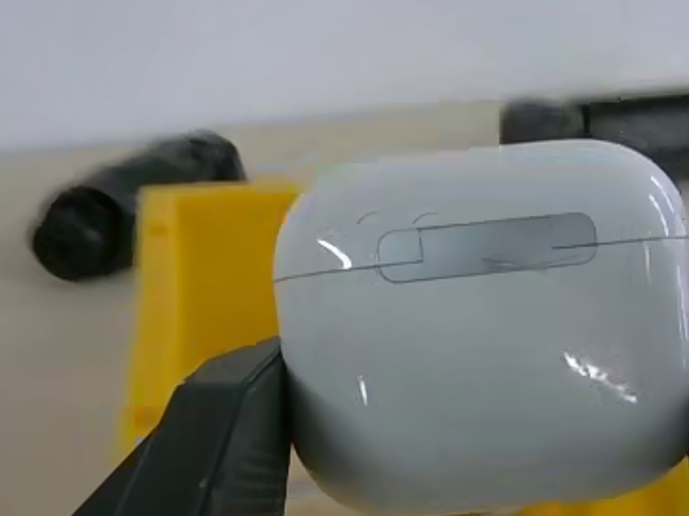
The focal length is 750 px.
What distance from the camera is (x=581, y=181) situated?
0.09 m

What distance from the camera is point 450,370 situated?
0.09m

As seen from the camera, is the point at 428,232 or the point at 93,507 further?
the point at 428,232

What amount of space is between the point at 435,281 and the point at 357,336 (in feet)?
0.04

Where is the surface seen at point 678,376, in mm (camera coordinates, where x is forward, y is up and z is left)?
(84, -14, -40)

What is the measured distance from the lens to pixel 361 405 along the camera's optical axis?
89mm

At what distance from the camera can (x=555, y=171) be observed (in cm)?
9.1

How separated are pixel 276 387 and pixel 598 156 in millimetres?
49

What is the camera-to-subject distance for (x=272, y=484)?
86mm

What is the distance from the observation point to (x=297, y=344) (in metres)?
0.09

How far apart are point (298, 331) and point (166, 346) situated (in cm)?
12.2

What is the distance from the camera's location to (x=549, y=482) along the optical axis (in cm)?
8.6

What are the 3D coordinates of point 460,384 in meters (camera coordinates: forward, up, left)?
(0.087, -0.015, -0.014)

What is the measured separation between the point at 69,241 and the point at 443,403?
33.8cm

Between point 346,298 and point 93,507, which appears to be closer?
point 93,507

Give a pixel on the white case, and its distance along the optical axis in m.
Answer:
(486, 327), 0.088 m

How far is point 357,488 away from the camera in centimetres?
9.0
